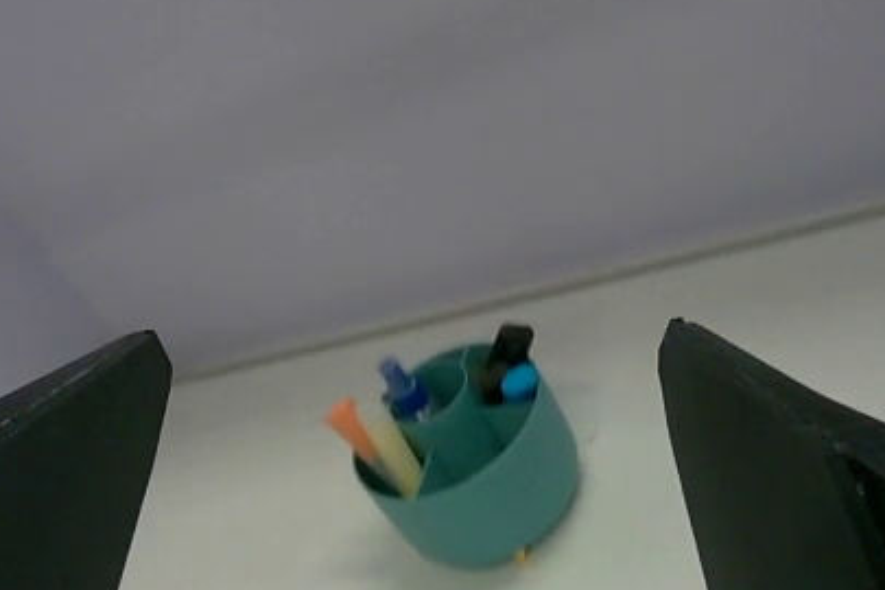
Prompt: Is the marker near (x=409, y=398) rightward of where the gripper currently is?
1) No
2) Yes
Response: 1

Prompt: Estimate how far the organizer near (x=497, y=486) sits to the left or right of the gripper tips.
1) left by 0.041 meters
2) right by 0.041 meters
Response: 2

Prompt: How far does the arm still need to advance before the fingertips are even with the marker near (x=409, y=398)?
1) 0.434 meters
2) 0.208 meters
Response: 2

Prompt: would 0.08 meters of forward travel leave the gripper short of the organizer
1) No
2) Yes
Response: 2

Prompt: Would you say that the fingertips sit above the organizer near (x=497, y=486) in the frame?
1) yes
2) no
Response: 1

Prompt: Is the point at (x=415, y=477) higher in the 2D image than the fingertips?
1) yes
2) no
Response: 2

